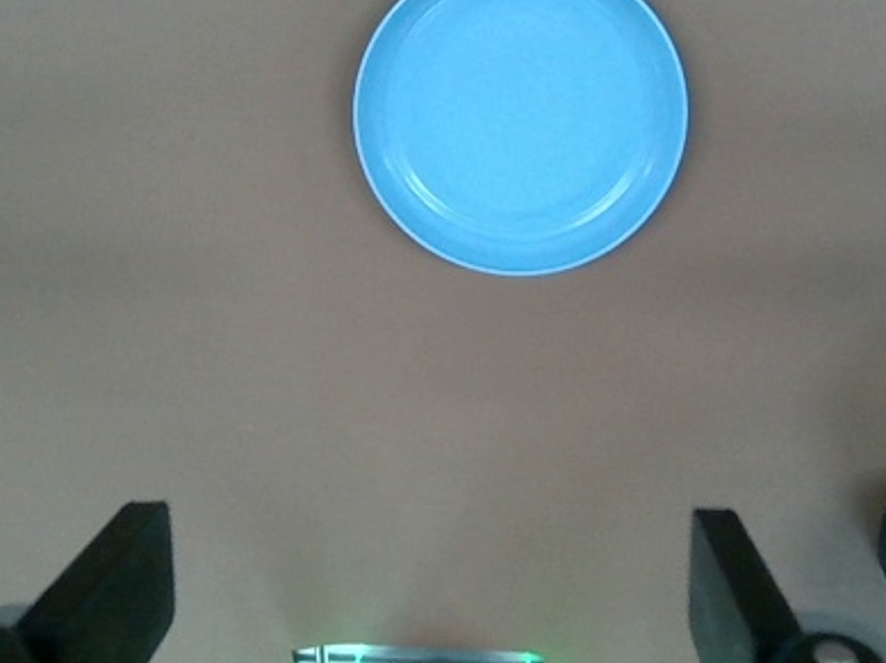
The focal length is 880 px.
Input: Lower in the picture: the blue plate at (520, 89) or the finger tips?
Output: The finger tips are lower in the picture.
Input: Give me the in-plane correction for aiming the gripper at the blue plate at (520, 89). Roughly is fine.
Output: Shift 28 mm right and 88 mm up.
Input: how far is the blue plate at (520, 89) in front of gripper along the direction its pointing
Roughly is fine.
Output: Roughly 385 mm.
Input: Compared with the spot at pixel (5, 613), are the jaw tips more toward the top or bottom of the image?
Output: The jaw tips are closer to the top edge than the spot at pixel (5, 613).
